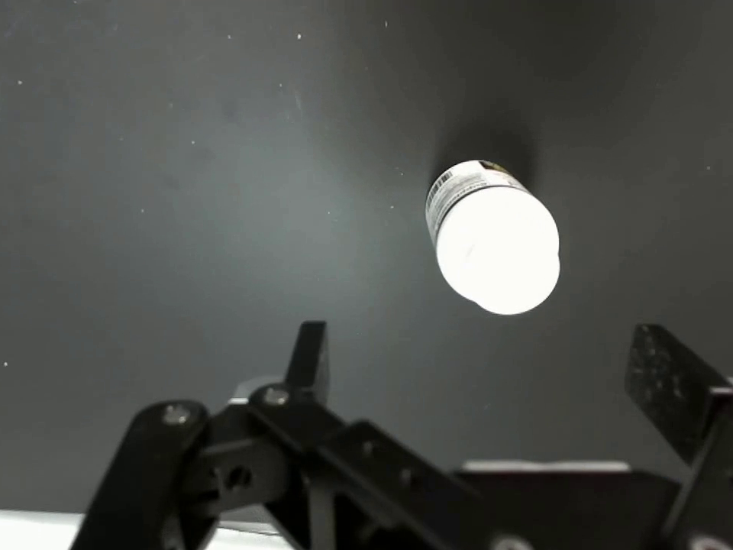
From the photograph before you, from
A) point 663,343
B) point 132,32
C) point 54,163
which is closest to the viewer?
point 663,343

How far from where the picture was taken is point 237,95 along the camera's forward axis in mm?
308

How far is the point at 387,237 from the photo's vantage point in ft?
1.112

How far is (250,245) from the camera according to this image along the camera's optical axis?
0.342 m

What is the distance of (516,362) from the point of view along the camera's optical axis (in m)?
0.375

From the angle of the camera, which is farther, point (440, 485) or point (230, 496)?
point (230, 496)

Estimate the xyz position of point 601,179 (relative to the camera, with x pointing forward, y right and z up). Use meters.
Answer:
(0.325, 0.137, 0.056)

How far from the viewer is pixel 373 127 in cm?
31.4

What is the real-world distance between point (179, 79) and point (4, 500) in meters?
0.346

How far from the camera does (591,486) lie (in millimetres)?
91

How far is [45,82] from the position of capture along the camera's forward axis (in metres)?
0.306

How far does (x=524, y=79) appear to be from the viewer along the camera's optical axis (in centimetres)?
30.3

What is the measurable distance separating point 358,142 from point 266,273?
0.325 feet

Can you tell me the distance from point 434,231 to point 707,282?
7.71 inches

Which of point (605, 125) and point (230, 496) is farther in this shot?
point (605, 125)

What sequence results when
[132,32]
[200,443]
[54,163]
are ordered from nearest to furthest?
[200,443] < [132,32] < [54,163]

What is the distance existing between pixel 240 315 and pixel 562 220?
0.209 meters

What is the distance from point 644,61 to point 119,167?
0.297 m

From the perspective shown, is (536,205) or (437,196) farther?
(437,196)

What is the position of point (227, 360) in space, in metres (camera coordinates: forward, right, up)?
(0.375, -0.092, -0.057)

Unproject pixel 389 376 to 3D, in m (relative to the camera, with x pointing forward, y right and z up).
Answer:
(0.380, 0.016, -0.069)

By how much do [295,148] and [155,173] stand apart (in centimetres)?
8.2

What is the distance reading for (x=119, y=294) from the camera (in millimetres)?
356
